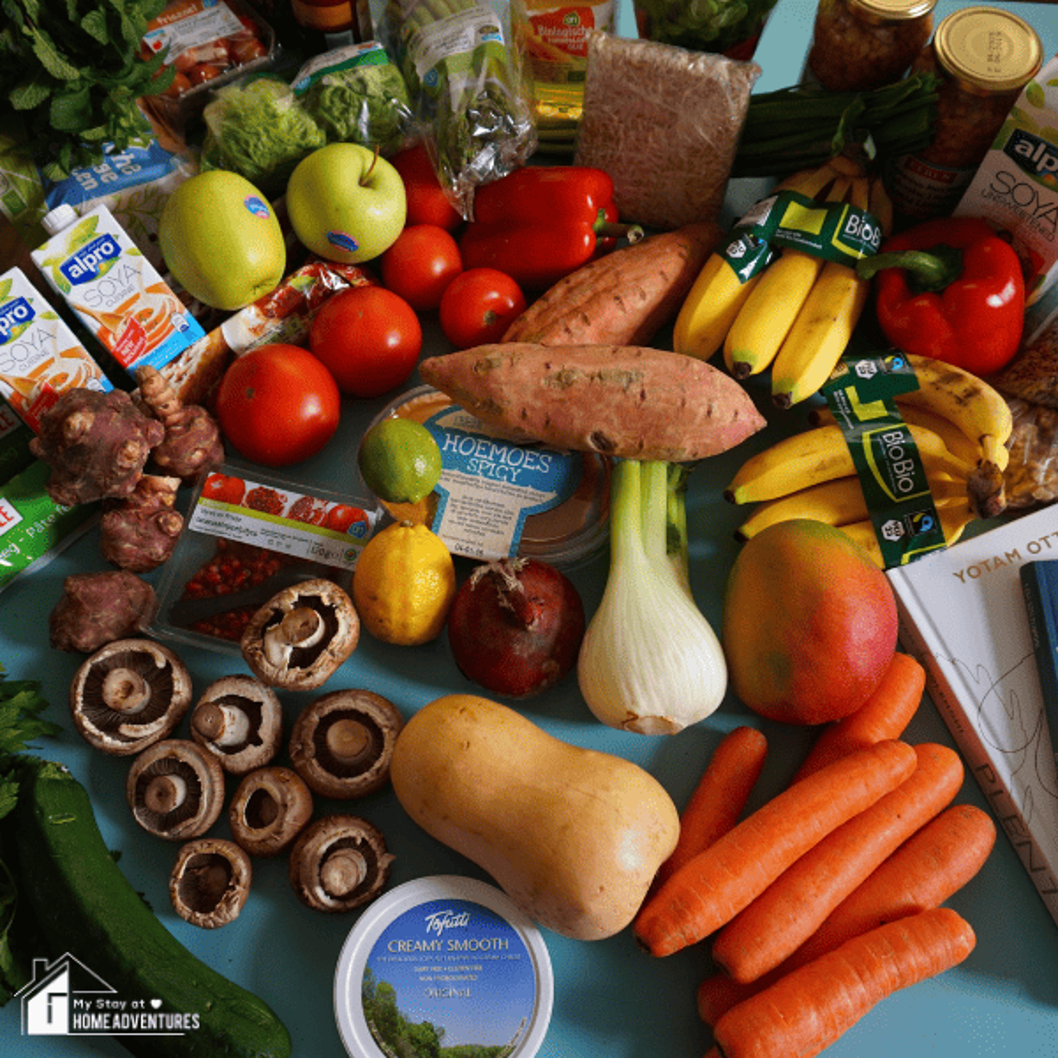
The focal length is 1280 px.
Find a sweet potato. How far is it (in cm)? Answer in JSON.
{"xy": [600, 399], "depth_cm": 73.2}
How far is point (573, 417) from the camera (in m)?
0.737
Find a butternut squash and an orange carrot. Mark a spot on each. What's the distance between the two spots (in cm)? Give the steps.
Butternut squash: pixel (535, 812), depth ~ 64.2 cm
Orange carrot: pixel (880, 896), depth ~ 66.2 cm
Offset across the image ~ 18.5 cm
Depth offset = 66.2 - 64.2 = 2.0 cm
Straight-line distance = sqrt(offset across the image**2 + depth offset**2) = sqrt(18.5**2 + 2.0**2) = 18.6 cm
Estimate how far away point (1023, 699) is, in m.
0.698
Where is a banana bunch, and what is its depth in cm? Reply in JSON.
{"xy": [940, 441], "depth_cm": 74.2}
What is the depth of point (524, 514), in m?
0.763
